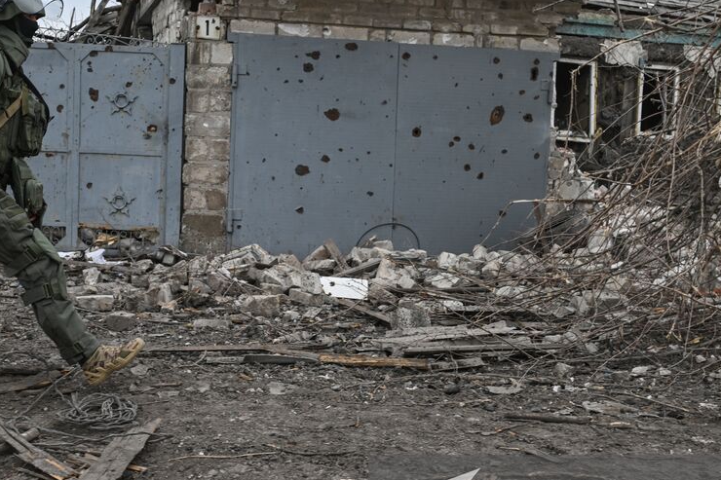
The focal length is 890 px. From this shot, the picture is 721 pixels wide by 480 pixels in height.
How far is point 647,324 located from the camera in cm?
561

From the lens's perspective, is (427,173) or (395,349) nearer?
(395,349)

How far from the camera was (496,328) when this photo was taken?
5.95 meters

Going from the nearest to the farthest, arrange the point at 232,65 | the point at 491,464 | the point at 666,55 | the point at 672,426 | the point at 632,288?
the point at 491,464 → the point at 672,426 → the point at 632,288 → the point at 232,65 → the point at 666,55

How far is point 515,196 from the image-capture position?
955 centimetres

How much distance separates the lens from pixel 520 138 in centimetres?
950

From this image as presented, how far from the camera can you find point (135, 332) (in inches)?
235

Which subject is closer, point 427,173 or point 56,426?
point 56,426

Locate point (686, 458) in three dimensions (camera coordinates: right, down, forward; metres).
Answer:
(1.36, 0.91, 3.86)

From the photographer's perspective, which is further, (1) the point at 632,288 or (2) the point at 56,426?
(1) the point at 632,288

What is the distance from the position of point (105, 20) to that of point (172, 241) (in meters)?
6.37

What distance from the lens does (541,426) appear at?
424 cm

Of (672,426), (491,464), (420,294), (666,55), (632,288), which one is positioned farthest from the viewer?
(666,55)

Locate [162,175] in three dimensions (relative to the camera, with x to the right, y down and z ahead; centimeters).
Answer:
(-202, -66, 899)

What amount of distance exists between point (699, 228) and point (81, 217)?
20.5 feet

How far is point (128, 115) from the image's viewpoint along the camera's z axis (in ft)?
29.2

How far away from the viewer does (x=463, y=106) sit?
30.5 ft

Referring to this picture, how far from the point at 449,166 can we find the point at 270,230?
198cm

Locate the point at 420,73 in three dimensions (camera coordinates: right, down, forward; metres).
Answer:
(0.61, -1.71, 9.15)

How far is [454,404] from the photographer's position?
461 cm

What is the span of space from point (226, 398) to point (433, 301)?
261cm

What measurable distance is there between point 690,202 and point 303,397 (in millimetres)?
2236

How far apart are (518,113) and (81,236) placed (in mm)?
4702
